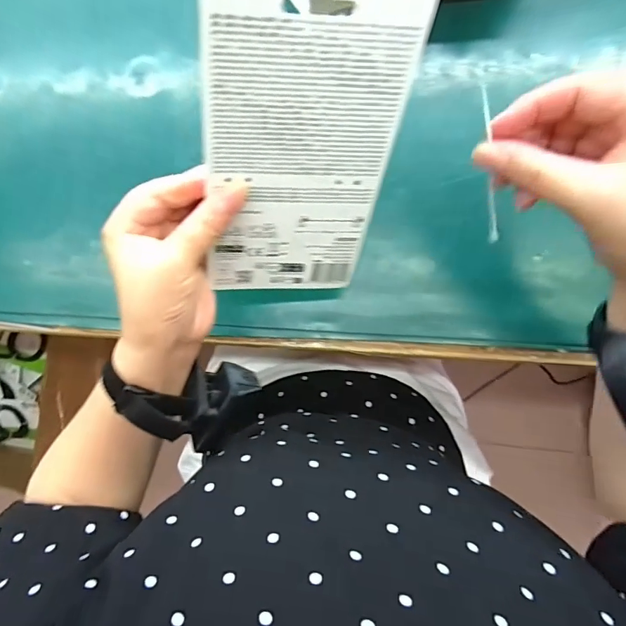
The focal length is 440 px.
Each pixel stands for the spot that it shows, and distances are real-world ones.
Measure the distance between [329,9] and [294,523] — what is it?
0.25 m

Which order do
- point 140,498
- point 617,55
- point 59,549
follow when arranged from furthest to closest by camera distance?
point 617,55
point 140,498
point 59,549

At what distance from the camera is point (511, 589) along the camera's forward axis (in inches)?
9.08

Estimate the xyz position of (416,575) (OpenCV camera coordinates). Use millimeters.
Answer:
(51, 134, 222)

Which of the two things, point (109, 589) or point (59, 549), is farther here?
point (59, 549)

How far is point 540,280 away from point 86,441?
376 mm

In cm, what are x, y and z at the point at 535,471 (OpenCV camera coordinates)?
(30.2, 22.3, 63.3)

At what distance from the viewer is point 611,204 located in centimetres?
22.7

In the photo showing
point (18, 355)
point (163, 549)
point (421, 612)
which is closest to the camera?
point (421, 612)

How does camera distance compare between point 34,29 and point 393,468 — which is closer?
point 393,468

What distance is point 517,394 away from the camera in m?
0.67

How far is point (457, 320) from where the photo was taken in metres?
0.37

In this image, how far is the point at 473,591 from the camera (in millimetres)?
222

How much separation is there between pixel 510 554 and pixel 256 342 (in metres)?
0.23

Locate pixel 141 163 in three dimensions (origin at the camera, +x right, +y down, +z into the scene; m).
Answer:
(-0.164, -0.140, 0.406)

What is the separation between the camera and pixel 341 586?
20.7 centimetres

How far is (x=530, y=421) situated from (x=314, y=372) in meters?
0.36

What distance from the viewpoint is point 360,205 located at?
27.3 cm

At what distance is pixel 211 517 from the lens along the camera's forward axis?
245 millimetres

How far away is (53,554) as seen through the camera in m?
0.25

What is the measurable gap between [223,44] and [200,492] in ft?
0.80

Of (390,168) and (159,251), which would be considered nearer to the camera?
(159,251)

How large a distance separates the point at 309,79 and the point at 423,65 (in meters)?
0.19
